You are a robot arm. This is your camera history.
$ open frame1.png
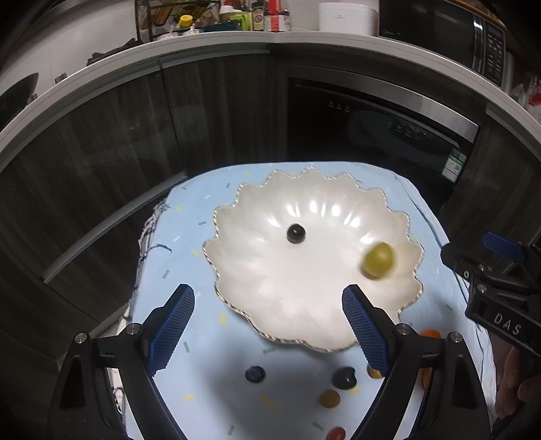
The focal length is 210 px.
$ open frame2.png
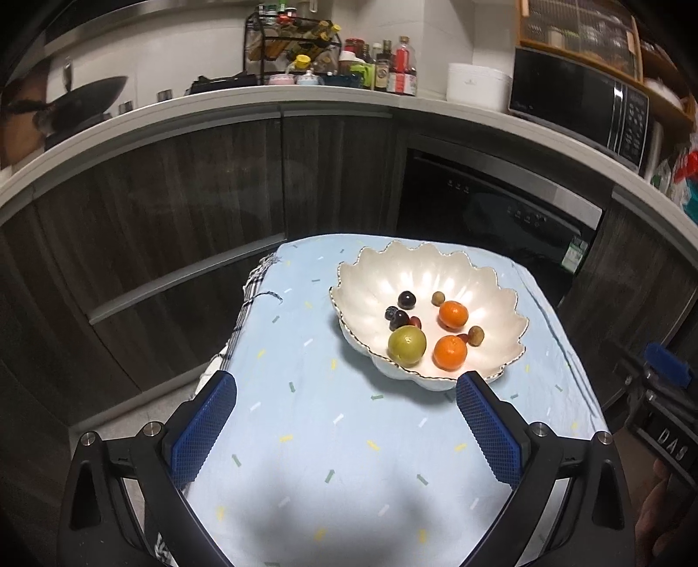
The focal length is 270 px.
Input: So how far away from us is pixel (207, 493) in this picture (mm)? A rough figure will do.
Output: 190 mm
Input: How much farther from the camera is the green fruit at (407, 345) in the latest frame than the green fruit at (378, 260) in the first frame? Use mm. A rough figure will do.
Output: 66 mm
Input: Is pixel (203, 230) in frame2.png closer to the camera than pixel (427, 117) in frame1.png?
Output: No
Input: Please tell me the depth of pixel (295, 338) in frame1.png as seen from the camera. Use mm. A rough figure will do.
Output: 181 mm
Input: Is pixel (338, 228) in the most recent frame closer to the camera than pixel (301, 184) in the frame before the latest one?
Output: No
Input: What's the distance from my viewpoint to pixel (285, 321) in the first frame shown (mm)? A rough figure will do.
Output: 227 mm
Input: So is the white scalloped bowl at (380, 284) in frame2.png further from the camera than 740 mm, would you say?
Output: No
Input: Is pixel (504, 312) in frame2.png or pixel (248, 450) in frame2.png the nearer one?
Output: Pixel (248, 450) in frame2.png
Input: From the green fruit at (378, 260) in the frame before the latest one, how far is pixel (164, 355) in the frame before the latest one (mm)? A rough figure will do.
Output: 256 mm
